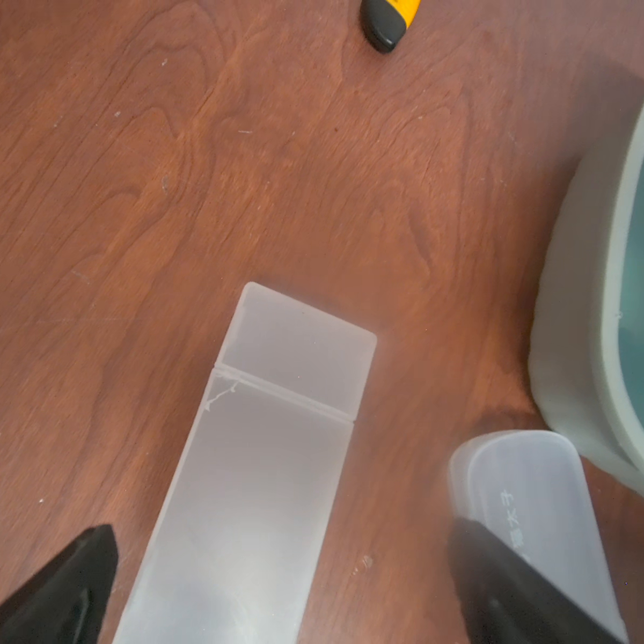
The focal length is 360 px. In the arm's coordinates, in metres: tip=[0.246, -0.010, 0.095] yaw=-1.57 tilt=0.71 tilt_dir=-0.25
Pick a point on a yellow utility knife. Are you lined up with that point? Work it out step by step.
Yellow utility knife: at (385, 32)
Going straight down, the gripper lands at: (255, 485)
Gap right in the image ≈ 0.081 m
Gap up in the image ≈ 0.255 m
Image right, in the arm's axes = (cos(yaw), sin(yaw)) = (cos(-1.57), sin(-1.57)) = (0.001, -1.000)
Image up, in the arm's axes = (-sin(yaw), cos(yaw)) = (1.000, 0.001)
Move = gap right × image right + gap up × image up = 0.081 × (0.001, -1.000) + 0.255 × (1.000, 0.001) = (0.255, -0.081) m
New position = tip + move = (0.246, -0.010) + (0.255, -0.081) = (0.501, -0.091) m
Distance to move = √(0.255² + (-0.081)²) = 0.268 m
Lined up (within 0.02 m)? 0.268 ≥ 0.02, so no
